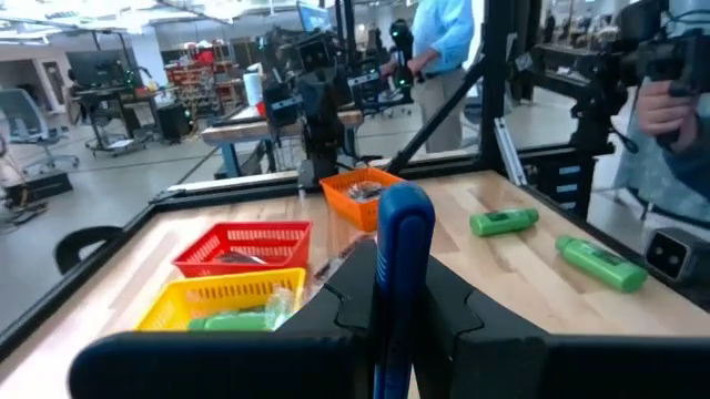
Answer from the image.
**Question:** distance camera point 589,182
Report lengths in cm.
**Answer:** Roughly 85.5 cm from the viewpoint.

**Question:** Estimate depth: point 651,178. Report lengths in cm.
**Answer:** Around 237.0 cm.

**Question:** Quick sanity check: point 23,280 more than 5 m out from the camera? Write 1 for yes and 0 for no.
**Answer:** 0

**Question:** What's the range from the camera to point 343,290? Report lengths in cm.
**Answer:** Depth: 7.2 cm.

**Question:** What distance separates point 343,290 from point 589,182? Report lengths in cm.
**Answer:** approx 96.5 cm

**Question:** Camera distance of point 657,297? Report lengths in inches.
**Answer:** About 15.1 in from the camera.

